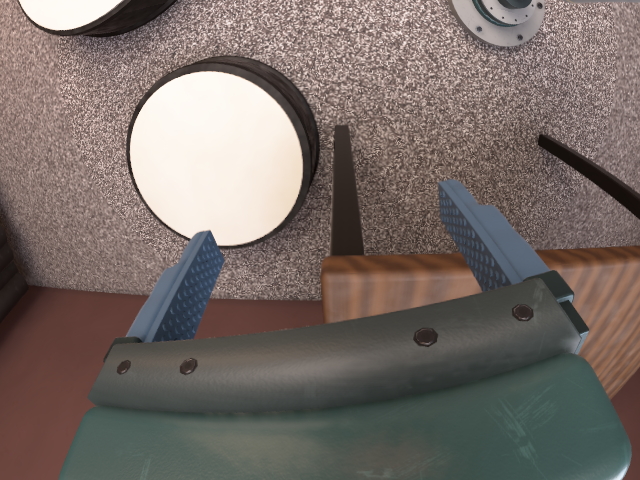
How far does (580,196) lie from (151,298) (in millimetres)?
1689

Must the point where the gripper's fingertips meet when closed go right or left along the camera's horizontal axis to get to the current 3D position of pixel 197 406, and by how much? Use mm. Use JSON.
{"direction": "left", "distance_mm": 26}

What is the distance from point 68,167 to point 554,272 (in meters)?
1.771

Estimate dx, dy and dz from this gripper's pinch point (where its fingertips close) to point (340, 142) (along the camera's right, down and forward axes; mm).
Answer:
(58, -275, 759)

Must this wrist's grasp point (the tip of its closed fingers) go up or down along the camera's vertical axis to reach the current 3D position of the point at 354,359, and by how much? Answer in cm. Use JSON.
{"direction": "down", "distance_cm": 3.0}

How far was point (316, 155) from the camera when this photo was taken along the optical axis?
1.150 meters

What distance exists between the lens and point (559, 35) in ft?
2.686

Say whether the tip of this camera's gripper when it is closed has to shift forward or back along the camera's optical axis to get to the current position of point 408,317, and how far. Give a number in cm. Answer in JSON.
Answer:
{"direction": "back", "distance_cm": 9.0}

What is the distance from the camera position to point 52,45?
894 mm

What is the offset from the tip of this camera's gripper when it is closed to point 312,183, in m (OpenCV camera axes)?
(-0.031, -0.211, 1.089)

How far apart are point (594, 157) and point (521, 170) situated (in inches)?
16.70

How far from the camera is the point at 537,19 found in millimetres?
773

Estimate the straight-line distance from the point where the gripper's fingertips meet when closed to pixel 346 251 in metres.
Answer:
0.303

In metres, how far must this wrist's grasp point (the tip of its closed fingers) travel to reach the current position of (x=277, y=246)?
1.274

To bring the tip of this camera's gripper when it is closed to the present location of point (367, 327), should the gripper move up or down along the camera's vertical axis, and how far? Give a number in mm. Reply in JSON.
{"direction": "down", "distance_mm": 26}

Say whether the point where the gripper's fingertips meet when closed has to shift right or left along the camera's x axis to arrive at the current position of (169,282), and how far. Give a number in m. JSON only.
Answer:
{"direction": "left", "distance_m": 0.062}

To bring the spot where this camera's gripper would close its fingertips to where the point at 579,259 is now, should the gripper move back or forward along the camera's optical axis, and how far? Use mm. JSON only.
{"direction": "forward", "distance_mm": 224}

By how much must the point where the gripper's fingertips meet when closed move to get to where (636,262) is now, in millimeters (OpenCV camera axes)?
(532, 46, 207)

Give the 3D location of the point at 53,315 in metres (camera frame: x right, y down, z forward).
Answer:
(-1.639, 0.464, 1.483)

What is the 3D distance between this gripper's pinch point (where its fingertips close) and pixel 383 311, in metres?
0.302
